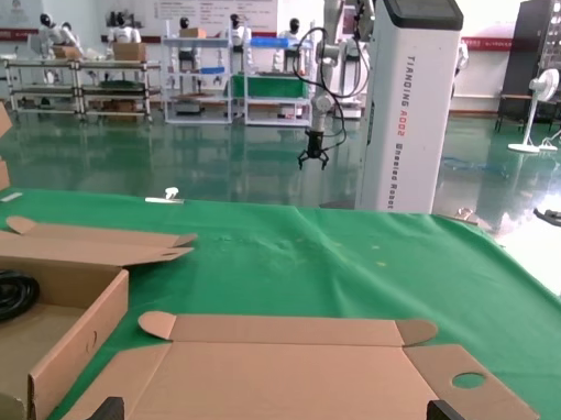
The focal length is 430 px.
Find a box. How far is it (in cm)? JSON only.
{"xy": [305, 401], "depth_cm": 31.8}
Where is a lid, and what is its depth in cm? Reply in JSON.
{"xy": [43, 247], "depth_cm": 53.6}
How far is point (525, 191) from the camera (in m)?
3.152
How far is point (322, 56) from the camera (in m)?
1.762
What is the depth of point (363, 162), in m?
1.646
